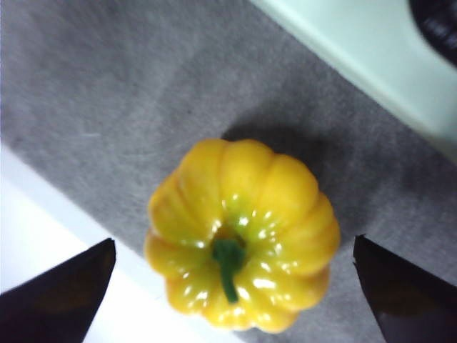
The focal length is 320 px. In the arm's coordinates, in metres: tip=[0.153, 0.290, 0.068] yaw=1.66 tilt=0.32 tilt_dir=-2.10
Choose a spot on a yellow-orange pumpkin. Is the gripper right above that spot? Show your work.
Yellow-orange pumpkin: at (243, 236)
Going straight down, the gripper lands at: (236, 247)
Offset right in the image: about 0.004 m
Offset up in the image: about 0.007 m
Image right, in the arm's axes = (cos(yaw), sin(yaw)) = (cos(1.66), sin(1.66)) = (-0.089, 0.996)
Image up, in the arm's axes = (-sin(yaw), cos(yaw)) = (-0.996, -0.089)
Move = offset right * image right + offset up * image up = 0.004 * (-0.089, 0.996) + 0.007 * (-0.996, -0.089) = (-0.007, 0.003) m
New position = tip + move = (0.153, 0.290) + (-0.007, 0.003) = (0.146, 0.293) m
Length of the move = sqrt((-0.007)^2 + 0.003^2) = 0.008 m
Lined up (within 0.02 m)? 0.008 < 0.02, so yes
